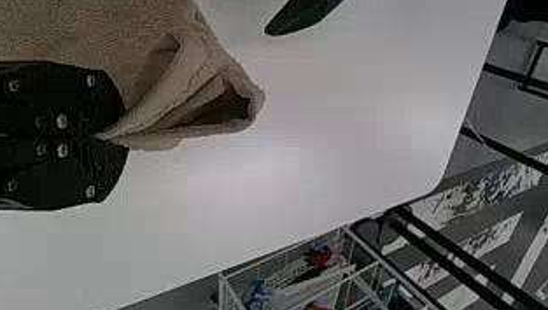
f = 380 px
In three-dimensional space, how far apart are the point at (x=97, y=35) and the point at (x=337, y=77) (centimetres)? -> around 29.4 cm
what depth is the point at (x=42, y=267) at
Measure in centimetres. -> around 37.8 cm
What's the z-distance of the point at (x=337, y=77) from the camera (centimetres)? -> around 48.6 cm
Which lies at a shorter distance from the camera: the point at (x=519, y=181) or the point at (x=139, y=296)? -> the point at (x=139, y=296)
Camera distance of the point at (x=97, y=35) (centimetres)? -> around 29.2 cm
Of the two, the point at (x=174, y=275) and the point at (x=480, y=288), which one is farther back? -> the point at (x=480, y=288)
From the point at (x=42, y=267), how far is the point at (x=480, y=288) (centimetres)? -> around 228.5 cm
